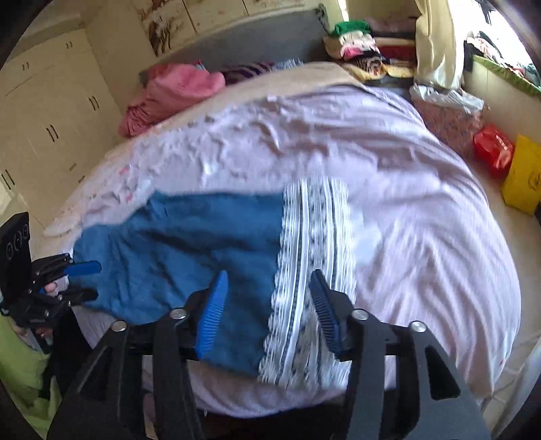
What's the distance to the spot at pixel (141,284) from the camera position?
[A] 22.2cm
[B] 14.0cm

[A] 22.2cm

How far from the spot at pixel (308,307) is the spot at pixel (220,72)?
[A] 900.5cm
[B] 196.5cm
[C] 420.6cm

[B] 196.5cm

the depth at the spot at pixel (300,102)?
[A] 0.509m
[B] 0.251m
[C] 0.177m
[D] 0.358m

[A] 0.509m

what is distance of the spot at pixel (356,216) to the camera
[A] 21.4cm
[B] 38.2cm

[A] 21.4cm

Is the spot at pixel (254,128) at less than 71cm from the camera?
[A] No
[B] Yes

[B] Yes

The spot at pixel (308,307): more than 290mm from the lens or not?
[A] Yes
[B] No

[B] No

